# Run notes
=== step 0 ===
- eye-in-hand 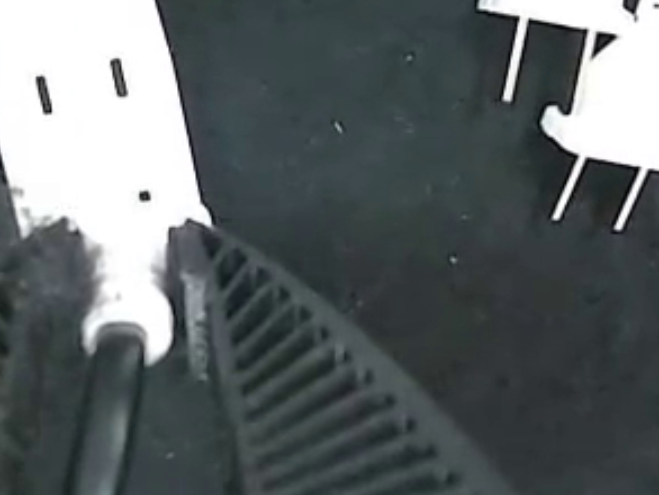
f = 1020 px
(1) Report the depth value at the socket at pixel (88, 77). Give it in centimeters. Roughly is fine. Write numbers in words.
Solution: fifteen centimetres
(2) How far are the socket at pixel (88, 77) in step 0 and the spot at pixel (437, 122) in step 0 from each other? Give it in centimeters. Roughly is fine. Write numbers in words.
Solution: seven centimetres
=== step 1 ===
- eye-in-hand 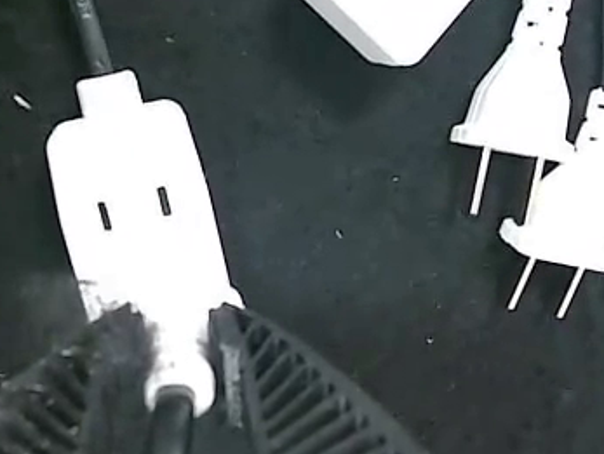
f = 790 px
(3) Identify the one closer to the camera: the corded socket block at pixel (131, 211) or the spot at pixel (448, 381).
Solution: the corded socket block at pixel (131, 211)
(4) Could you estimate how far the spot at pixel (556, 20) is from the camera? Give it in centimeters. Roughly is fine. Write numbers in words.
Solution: seventeen centimetres
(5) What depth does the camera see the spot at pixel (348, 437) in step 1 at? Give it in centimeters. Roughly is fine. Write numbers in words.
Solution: ten centimetres
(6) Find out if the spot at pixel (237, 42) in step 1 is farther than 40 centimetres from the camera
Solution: no
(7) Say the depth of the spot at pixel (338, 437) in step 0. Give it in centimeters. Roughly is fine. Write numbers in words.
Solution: ten centimetres
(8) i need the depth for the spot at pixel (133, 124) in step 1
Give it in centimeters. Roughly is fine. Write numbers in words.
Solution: fifteen centimetres
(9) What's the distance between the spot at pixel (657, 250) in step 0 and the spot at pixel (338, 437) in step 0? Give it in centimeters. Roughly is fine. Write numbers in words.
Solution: thirteen centimetres
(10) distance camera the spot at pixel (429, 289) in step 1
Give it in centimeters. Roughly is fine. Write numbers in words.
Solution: nineteen centimetres
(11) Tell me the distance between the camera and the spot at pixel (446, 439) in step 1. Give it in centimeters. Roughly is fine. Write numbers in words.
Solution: twenty centimetres
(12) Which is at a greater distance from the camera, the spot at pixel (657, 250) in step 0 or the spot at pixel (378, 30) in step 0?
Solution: the spot at pixel (657, 250) in step 0
